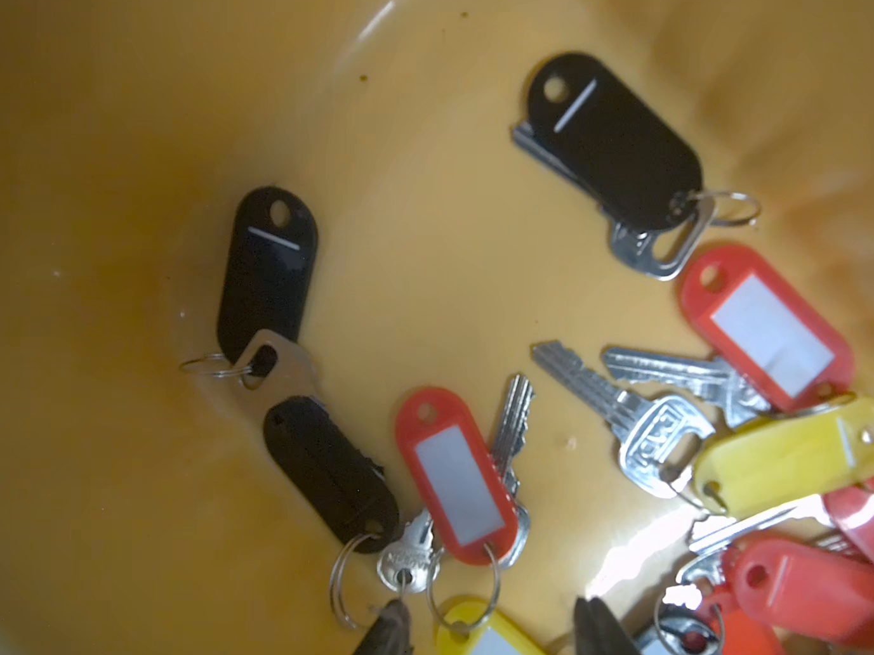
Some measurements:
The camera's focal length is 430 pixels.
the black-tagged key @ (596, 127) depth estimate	4.2 in.
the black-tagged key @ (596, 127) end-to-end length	2.0 in.
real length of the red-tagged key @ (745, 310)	1.9 in.
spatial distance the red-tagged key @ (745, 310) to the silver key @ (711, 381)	0.7 in.
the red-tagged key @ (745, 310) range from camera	4.2 in.
